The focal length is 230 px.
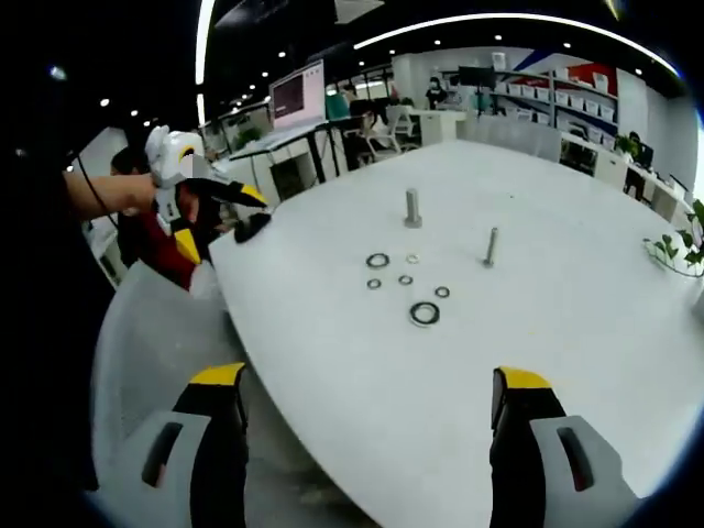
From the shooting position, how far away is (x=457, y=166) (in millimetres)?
539

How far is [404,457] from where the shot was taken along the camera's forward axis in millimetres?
140

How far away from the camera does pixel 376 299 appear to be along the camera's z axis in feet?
0.881

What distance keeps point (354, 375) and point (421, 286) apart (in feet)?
0.426

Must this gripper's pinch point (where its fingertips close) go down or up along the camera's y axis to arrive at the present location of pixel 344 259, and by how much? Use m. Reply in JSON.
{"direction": "up", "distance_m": 0.076}

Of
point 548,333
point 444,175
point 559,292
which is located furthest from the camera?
point 444,175

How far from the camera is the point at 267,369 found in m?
0.221

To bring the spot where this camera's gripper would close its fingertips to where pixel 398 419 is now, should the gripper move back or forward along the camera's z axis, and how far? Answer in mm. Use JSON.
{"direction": "forward", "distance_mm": 41}

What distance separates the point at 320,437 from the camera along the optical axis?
0.163 meters

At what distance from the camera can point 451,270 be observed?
0.922 ft

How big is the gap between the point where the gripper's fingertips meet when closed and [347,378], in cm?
8.9

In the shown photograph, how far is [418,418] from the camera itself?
164mm

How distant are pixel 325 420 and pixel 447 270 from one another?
0.222 metres

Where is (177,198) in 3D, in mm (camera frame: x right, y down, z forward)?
(-262, -102, 251)

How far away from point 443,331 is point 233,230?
472 millimetres

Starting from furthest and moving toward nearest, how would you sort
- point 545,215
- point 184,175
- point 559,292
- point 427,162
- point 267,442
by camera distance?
1. point 427,162
2. point 545,215
3. point 184,175
4. point 559,292
5. point 267,442

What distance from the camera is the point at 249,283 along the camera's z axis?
331 millimetres

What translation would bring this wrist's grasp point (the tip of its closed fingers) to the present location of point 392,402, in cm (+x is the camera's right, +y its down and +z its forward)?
(2.5, 5.4, 5.4)

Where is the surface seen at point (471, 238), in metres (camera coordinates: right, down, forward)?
(0.167, -0.046, 0.319)

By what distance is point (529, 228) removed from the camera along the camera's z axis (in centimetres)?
31.3

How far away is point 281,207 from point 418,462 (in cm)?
53.4

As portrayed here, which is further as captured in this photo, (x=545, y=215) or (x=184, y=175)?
(x=545, y=215)

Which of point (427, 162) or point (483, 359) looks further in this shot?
point (427, 162)

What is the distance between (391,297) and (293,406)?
160 millimetres

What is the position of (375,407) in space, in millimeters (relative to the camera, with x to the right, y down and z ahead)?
(14, 121, 178)

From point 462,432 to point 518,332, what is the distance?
0.119 meters
